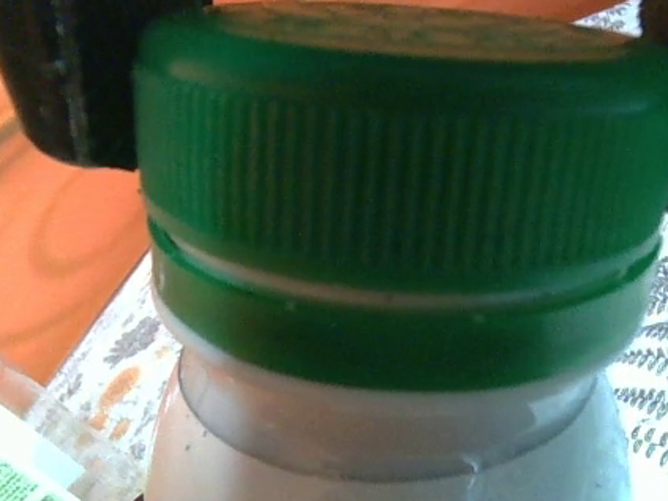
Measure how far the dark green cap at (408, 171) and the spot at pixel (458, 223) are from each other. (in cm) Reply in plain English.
Measured point to point, the dark green cap at (408, 171) and the spot at pixel (458, 223) are 0.5 cm apart.
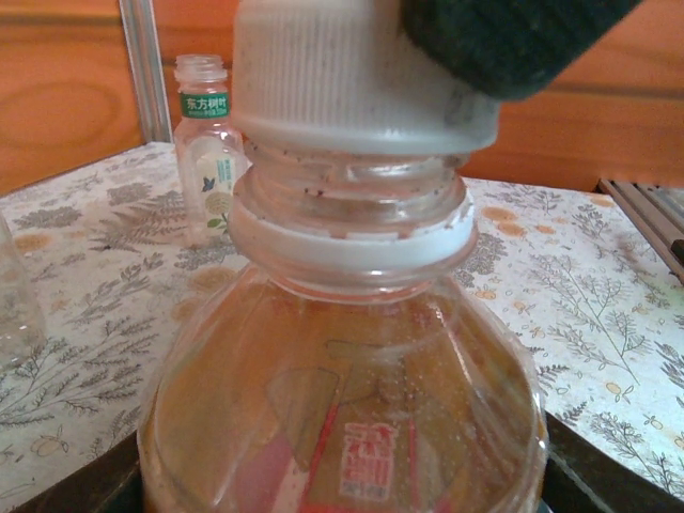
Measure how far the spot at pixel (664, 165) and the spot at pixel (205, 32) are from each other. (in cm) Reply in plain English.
Measured point to point, the spot at pixel (664, 165) and the spot at pixel (205, 32) are 70.4 cm apart.
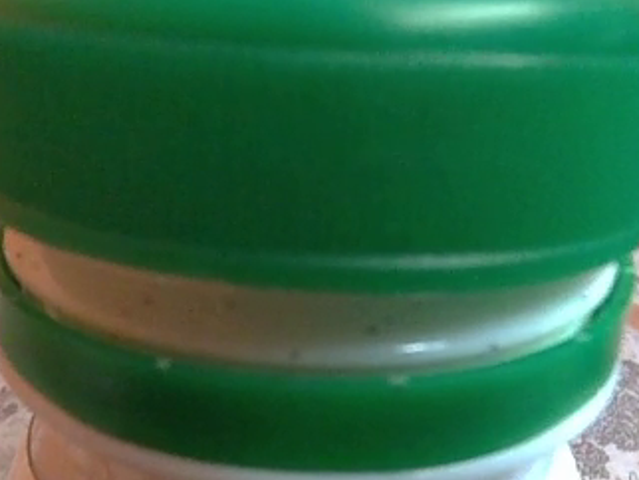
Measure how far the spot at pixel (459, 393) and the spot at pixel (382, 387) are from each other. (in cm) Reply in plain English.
Measured point to point, the spot at pixel (459, 393) and the spot at pixel (382, 387) are 0.6 cm apart.
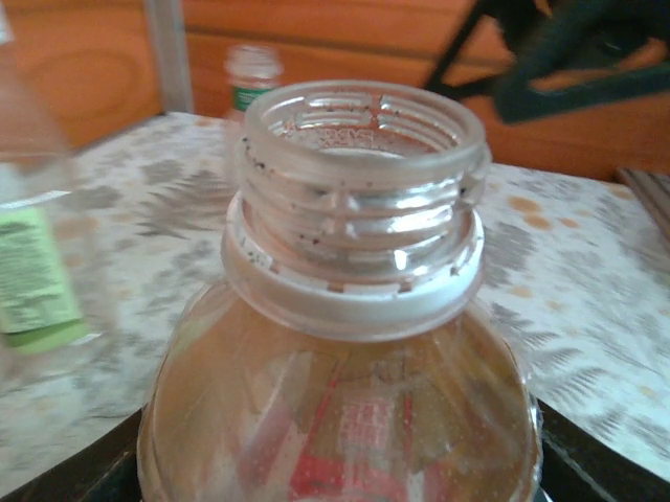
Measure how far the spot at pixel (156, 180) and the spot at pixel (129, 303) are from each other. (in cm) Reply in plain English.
Measured point to point, the spot at pixel (156, 180) and the spot at pixel (129, 303) are 21.4 cm apart.
